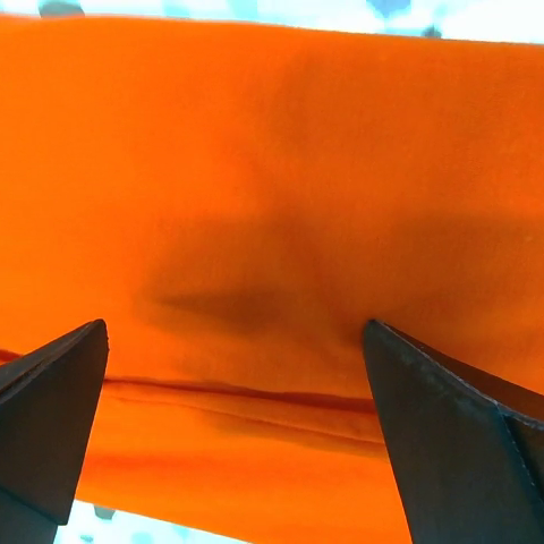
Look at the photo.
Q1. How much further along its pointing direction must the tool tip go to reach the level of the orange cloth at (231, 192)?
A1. 2.9cm or so.

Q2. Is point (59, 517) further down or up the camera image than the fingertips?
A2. In the camera image, point (59, 517) appears further down.

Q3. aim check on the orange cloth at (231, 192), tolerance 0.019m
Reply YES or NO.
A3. NO

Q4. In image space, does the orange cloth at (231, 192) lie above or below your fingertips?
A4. The orange cloth at (231, 192) appears above the fingertips in the 2D image.

